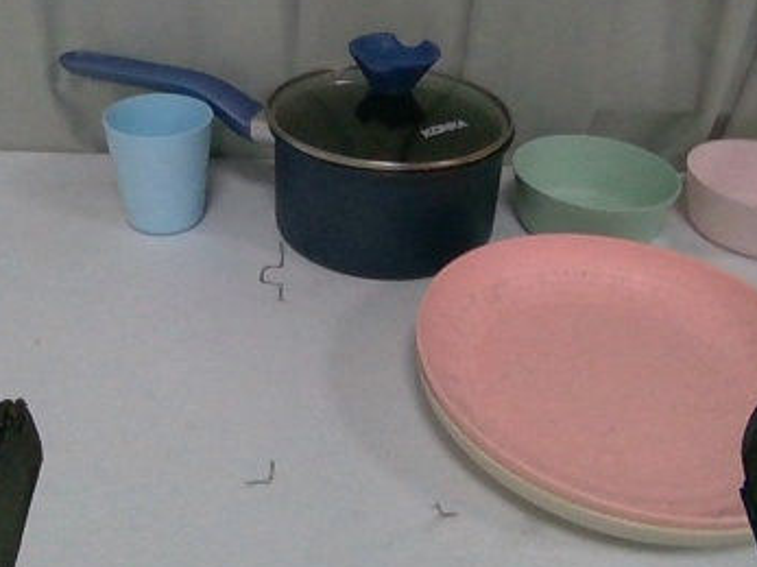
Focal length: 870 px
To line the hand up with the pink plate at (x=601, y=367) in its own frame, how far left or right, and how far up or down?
right by 0.168 m / down by 0.248 m
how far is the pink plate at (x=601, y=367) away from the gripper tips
0.432 m
